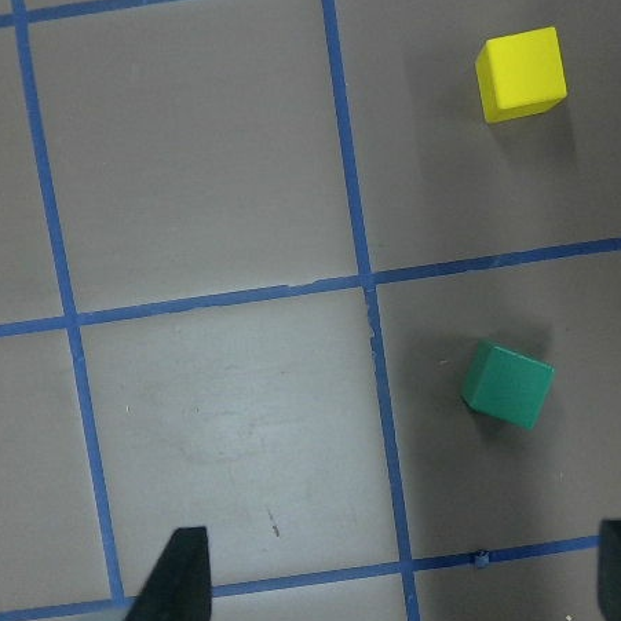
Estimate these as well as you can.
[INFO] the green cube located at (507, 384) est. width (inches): 2.4
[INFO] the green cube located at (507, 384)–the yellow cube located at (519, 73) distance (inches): 8.6
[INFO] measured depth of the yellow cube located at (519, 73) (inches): 17.6
